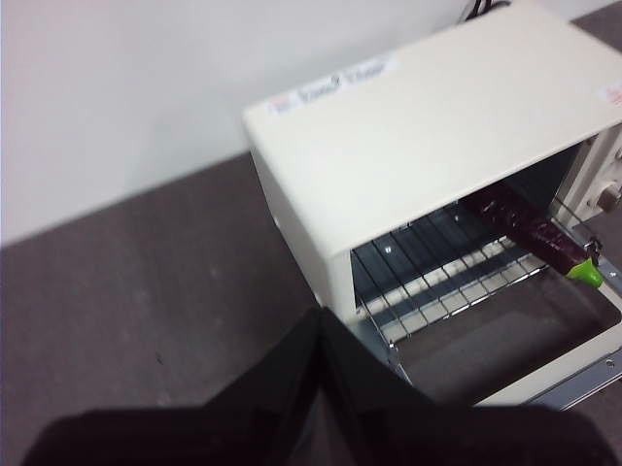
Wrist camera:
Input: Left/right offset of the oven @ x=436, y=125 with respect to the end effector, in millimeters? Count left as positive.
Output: -106
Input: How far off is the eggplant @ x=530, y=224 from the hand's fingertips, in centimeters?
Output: 38.1
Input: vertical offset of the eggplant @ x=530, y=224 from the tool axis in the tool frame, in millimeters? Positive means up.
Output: -74
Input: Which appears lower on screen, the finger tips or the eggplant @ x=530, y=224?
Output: the finger tips
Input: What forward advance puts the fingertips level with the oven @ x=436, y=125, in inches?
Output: 12.0
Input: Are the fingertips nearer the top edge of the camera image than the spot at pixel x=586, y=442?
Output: yes
